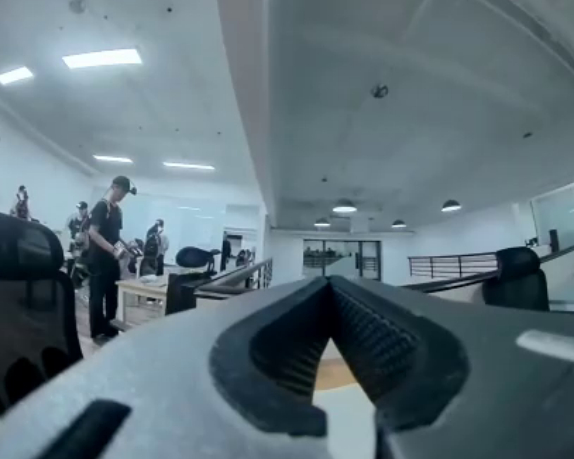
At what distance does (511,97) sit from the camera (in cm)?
186.8

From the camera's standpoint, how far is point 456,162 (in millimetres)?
4072

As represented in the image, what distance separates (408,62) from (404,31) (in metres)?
0.48

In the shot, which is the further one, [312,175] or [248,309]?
[312,175]

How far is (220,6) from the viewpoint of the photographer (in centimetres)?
59.9

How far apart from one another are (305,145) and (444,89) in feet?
9.11

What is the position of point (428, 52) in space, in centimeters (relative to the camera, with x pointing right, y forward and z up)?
(170.8, 166.2, 211.7)

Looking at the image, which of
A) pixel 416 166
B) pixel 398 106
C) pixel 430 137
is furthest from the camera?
pixel 416 166

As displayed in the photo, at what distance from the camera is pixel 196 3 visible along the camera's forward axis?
56.92 inches

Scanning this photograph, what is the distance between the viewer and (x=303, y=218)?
672.0 centimetres

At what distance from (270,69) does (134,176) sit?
5.45m

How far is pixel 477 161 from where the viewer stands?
12.490 feet

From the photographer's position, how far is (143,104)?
125.99 inches

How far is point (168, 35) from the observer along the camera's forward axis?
6.097ft

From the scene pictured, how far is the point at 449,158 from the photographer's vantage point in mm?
3940

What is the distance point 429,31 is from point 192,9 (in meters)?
2.77

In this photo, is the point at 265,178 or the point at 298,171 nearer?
the point at 265,178

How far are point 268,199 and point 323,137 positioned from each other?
159.3 cm

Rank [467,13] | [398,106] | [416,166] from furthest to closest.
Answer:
[416,166], [398,106], [467,13]

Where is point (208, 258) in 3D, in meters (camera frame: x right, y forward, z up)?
(-0.500, 1.383, -0.193)

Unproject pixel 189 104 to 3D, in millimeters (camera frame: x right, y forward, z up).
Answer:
(-1809, 3253, 2089)

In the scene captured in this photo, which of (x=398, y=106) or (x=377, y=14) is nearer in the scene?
(x=377, y=14)

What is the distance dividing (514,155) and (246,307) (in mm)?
6066
